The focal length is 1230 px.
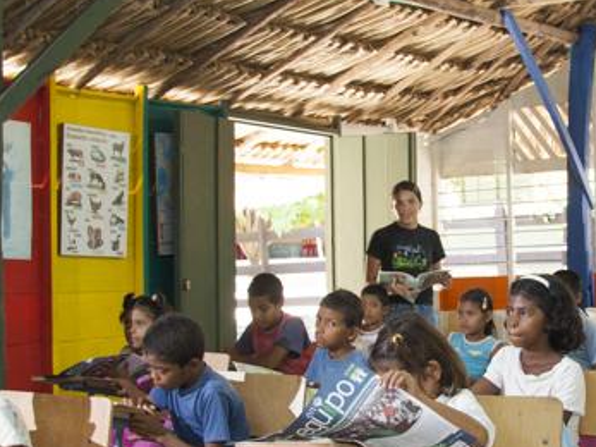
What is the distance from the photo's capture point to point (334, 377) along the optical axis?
17.1 ft

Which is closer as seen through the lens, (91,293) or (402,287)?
(402,287)

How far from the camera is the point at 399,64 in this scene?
1089 centimetres

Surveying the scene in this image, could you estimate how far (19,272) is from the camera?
7693mm

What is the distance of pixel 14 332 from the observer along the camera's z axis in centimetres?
764

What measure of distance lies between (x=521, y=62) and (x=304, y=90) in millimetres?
2978

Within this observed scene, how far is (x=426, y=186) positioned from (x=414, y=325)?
982 centimetres

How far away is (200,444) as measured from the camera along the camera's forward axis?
169 inches

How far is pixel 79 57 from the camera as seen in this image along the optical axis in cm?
843

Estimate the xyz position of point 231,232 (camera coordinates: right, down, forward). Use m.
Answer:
(-0.49, 0.07, 9.32)

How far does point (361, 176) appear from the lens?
10.7m

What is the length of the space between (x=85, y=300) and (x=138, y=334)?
2.15 meters

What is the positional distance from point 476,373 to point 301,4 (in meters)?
4.14

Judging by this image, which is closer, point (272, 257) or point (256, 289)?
point (256, 289)

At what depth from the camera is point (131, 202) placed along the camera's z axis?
8.48 m

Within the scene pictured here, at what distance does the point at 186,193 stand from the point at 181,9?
1288mm

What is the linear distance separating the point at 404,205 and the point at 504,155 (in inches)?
217

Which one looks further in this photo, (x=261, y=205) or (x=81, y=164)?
(x=261, y=205)

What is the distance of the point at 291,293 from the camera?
14.2 meters

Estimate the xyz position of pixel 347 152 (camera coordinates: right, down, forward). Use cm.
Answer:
(44, -62, 1078)

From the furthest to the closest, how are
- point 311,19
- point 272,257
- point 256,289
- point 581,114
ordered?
point 272,257, point 581,114, point 311,19, point 256,289

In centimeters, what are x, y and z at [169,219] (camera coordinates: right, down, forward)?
(-90, -3, 889)

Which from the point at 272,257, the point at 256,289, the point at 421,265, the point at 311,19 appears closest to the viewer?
the point at 256,289
